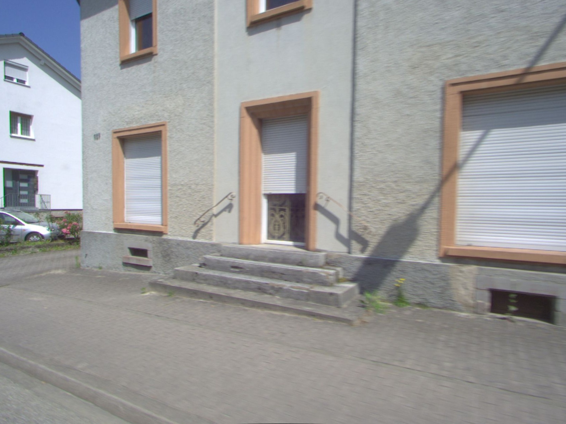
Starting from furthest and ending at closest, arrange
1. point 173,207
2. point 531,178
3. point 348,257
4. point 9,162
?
point 9,162, point 173,207, point 348,257, point 531,178

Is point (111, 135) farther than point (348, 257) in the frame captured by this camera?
Yes

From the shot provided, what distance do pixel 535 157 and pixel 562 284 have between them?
1490 mm

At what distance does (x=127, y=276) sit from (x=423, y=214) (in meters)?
5.96

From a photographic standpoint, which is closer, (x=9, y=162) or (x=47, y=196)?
(x=9, y=162)

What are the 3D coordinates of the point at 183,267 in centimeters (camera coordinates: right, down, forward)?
(-177, 95, 616)

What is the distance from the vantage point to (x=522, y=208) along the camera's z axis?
173 inches

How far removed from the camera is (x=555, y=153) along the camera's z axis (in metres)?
4.22

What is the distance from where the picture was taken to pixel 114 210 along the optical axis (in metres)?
8.13

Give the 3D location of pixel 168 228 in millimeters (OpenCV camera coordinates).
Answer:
(-2405, 341, 7264)

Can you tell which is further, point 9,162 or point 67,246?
point 9,162

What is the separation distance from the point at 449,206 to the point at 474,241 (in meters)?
0.57

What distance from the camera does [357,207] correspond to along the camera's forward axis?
5197 mm

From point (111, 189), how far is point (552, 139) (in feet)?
27.3

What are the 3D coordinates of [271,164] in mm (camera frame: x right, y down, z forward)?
(-204, -839, 6370)

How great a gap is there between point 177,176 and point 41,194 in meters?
17.6

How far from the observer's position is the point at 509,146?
444 cm

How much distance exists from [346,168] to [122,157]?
18.1 feet

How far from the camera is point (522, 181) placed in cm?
439

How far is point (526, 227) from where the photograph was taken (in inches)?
172

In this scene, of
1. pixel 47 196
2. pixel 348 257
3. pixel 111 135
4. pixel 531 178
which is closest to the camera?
pixel 531 178

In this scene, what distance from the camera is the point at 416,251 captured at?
4.80 m

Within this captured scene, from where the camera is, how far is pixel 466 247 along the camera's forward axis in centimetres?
464
